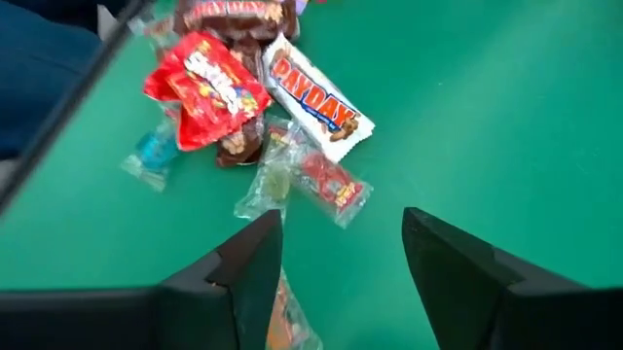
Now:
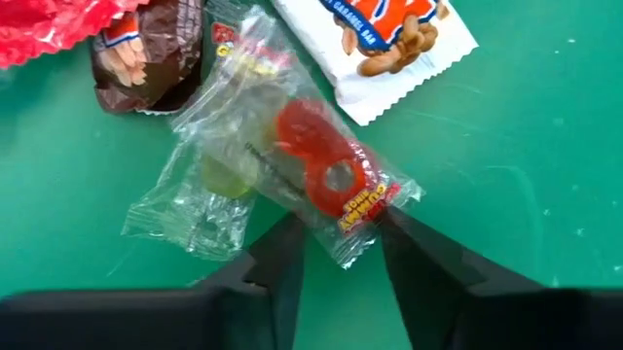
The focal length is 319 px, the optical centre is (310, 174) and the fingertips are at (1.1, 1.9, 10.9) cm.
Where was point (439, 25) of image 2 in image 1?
[358, 120]
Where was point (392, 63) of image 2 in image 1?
[343, 135]
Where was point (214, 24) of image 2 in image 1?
[268, 127]
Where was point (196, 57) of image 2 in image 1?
[262, 140]
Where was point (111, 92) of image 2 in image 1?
[223, 158]
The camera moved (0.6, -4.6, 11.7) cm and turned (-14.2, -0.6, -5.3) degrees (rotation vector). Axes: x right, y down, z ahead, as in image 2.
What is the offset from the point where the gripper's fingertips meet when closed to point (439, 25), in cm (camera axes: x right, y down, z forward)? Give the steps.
Match in image 1: (358, 120)
Lens distortion: small
Without the rotation = (358, 120) rotated by (14.2, 0.6, 5.3) degrees = (374, 39)
Parallax in x = 374 - 439 = -65 px
Pixels from centre = 374 - 310 = 64 px
Depth = (focal length · move right - pixels from centre · move ahead) / parallax = (319 · 0.6 - 64 · 11.7) / (-65) = (191.4 - 748.8) / (-65) = -557.4 / (-65) = 8.6 cm
Right of the camera = (x - centre x) · depth / focal length = (439 - 310) · 8.6 / 319 = 3.5 cm
Down from the camera = (y - centre y) · depth / focal length = (25 - 174) · 8.6 / 319 = -4.0 cm
From the fingertips = (right, down, depth) - fingertips = (3.5, -4.0, 8.6) - (1.1, 1.9, 10.9) = (2.4, -5.9, -2.3) cm
Between the fingers? no
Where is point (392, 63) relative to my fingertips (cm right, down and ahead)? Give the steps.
Match in image 1: (343, 135)
Lens distortion: small
Without the rotation = (343, 135) rotated by (14.2, 0.6, 5.3) degrees = (356, 54)
Parallax in x = 356 - 392 = -36 px
Pixels from centre = 356 - 310 = 46 px
Depth = (focal length · move right - pixels from centre · move ahead) / parallax = (319 · 0.6 - 46 · 11.7) / (-36) = (191.4 - 538.2) / (-36) = -346.8 / (-36) = 9.6 cm
Right of the camera = (x - centre x) · depth / focal length = (392 - 310) · 9.6 / 319 = 2.5 cm
Down from the camera = (y - centre y) · depth / focal length = (63 - 174) · 9.6 / 319 = -3.3 cm
From the fingertips = (right, down, depth) - fingertips = (2.5, -3.3, 9.6) - (1.1, 1.9, 10.9) = (1.4, -5.2, -1.3) cm
Between the fingers? no
